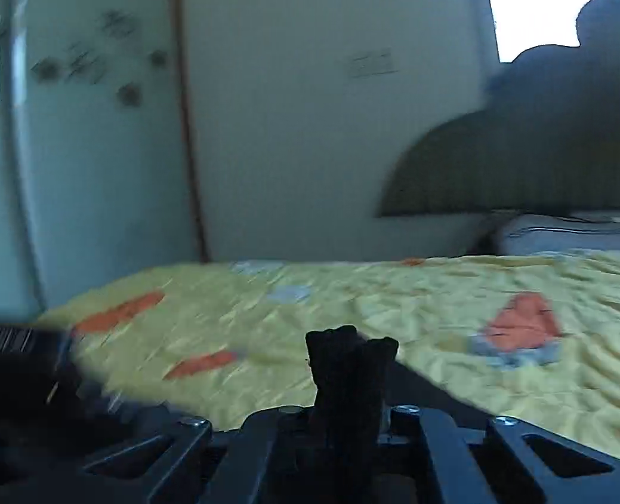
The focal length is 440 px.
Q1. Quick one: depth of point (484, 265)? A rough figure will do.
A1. The depth of point (484, 265) is 68 cm.

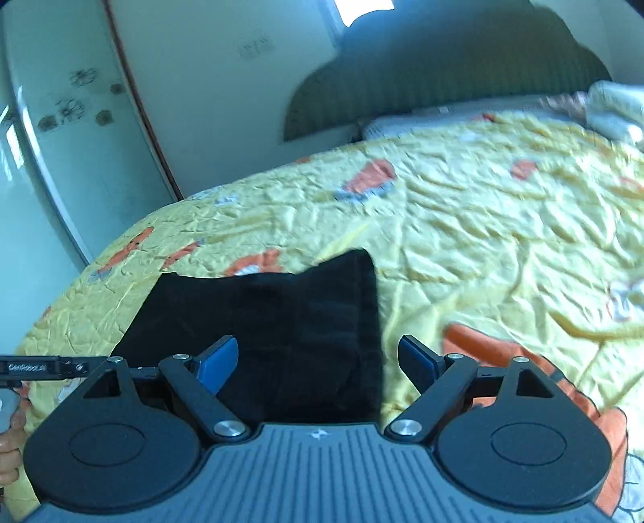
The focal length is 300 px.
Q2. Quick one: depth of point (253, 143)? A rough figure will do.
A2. The depth of point (253, 143) is 144 cm.

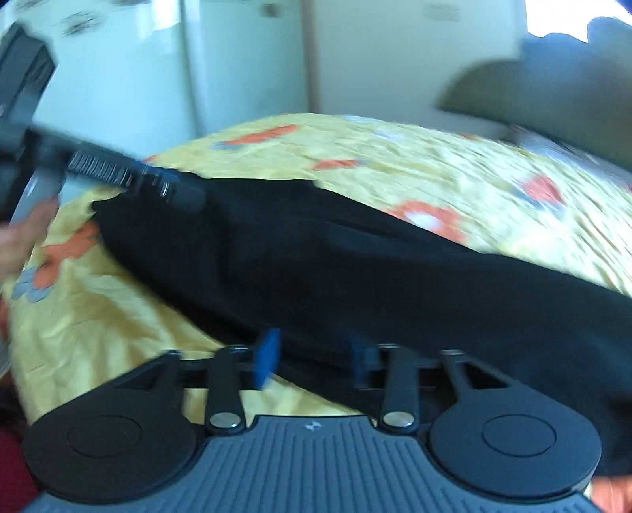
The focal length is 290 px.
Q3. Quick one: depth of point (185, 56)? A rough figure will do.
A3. The depth of point (185, 56) is 84 cm.

